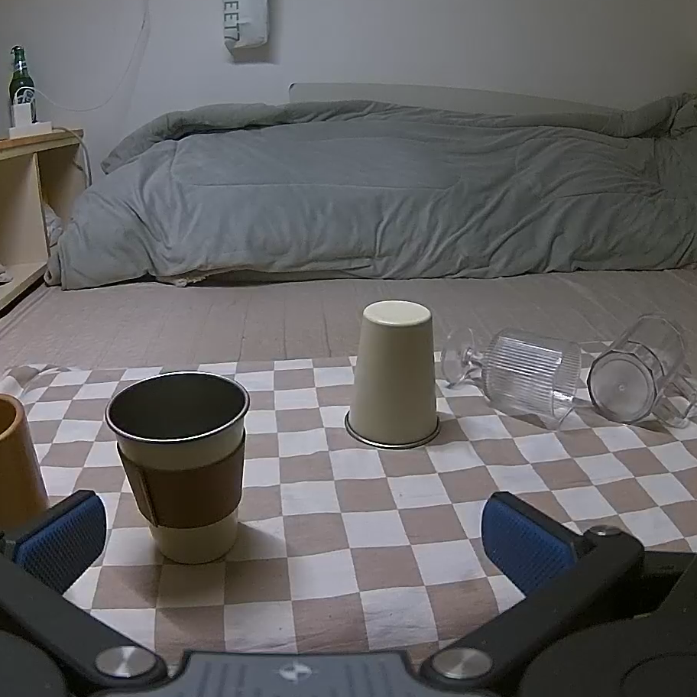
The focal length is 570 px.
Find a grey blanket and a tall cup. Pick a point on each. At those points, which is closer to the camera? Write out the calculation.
Grey blanket: at (369, 189), depth ≈ 115.9 cm
Tall cup: at (190, 406), depth ≈ 35.8 cm
Compare the depths: 35.8 < 115.9
Answer: tall cup
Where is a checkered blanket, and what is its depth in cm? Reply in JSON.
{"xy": [356, 548], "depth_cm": 35.5}
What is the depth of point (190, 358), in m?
0.813
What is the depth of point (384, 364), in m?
0.446
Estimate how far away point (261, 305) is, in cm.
103.0
